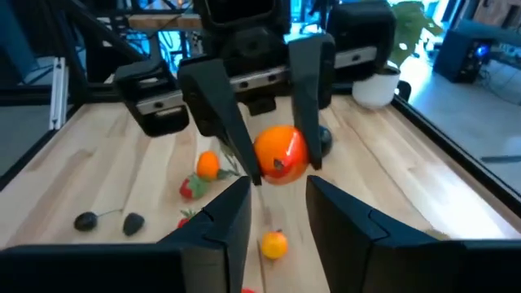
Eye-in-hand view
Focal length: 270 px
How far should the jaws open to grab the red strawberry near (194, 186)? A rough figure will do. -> roughly 3 centimetres
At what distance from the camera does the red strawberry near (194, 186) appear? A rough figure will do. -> roughly 37 centimetres
